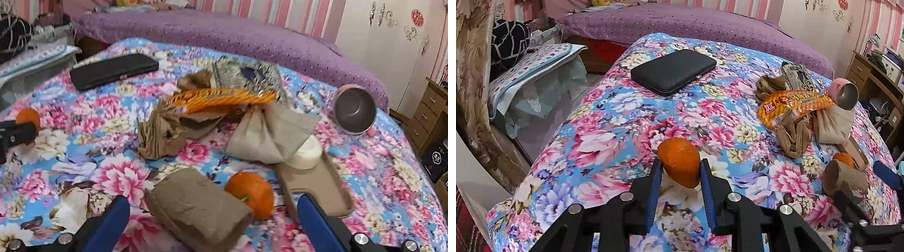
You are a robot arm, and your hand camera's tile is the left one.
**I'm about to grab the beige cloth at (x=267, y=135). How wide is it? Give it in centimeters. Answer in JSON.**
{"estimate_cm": 6.6}

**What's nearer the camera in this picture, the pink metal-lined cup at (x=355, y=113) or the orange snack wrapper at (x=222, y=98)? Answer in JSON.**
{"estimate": "orange snack wrapper"}

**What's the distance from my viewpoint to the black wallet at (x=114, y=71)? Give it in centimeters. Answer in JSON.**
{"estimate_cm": 29.9}

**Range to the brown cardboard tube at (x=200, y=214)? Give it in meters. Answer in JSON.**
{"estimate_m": 0.106}

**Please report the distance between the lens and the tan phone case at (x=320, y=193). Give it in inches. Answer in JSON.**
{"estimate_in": 6.9}

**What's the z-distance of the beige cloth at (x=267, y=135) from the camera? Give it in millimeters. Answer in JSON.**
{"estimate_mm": 196}

